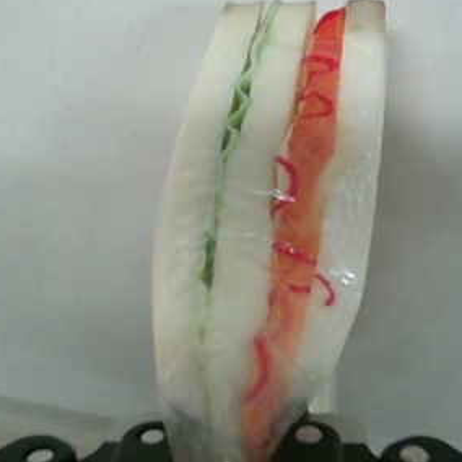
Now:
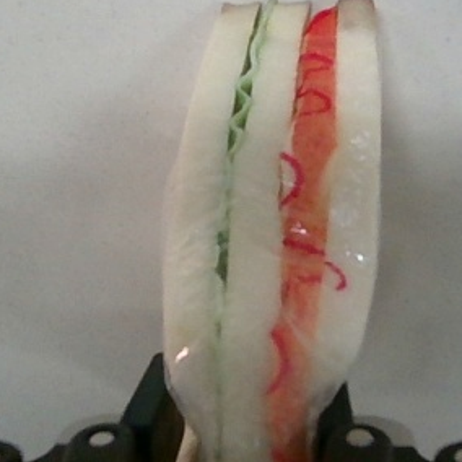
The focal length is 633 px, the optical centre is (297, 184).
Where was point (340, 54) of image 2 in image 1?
moved
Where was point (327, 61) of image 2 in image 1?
moved
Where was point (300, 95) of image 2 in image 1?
moved
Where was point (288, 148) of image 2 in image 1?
moved
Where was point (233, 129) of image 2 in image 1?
moved
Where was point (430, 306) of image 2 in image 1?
[418, 217]
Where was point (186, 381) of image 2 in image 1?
moved
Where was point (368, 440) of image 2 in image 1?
on the gripper
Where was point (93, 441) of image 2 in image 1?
on the gripper
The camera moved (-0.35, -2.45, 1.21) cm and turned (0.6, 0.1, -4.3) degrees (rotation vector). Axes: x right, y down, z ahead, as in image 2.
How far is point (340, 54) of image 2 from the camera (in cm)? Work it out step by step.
Same point in image 1: it moved, so can't triangulate
Depth ~ 16.3 cm
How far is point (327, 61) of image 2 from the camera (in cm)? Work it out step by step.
Same point in image 1: it moved, so can't triangulate
Depth ~ 16.1 cm
